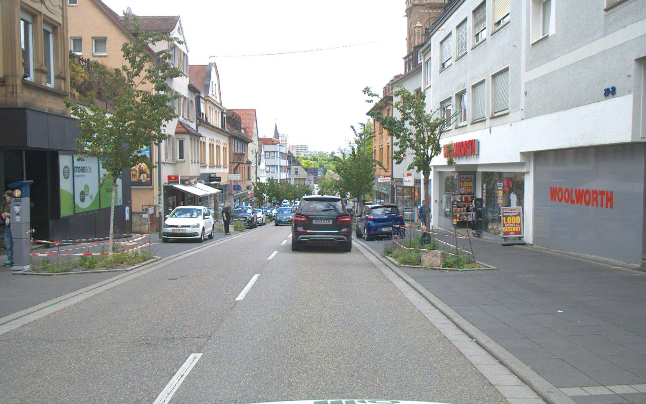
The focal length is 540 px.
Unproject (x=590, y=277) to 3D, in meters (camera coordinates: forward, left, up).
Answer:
(10.13, -4.90, -1.41)

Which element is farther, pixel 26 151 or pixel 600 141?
pixel 26 151

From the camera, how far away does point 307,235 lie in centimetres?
1623

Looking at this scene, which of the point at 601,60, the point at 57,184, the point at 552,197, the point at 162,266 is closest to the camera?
the point at 601,60

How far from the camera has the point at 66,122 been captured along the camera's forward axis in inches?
677

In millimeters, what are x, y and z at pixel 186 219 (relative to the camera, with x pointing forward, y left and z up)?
(22462, 5881, -824)

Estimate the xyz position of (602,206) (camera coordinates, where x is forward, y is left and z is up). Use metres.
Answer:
(12.98, -6.56, -0.18)

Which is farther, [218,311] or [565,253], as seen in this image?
[565,253]

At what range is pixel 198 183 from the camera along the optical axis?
3949cm

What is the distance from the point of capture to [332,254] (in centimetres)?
1590

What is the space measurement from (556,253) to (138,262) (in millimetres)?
10854

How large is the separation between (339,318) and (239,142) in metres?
61.1

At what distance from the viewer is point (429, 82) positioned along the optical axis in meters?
32.8

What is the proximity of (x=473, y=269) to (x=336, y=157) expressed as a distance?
79.1 feet

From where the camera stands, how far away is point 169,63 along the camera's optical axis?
14783 mm

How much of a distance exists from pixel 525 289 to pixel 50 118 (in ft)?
45.7

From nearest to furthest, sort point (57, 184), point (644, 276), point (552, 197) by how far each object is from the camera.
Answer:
point (644, 276) → point (552, 197) → point (57, 184)

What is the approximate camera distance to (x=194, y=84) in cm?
4776

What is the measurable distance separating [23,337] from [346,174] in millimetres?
28777

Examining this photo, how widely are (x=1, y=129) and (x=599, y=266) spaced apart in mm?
15210

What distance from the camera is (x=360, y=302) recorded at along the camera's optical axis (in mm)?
8317

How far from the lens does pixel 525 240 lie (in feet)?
56.5

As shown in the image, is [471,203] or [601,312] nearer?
[601,312]
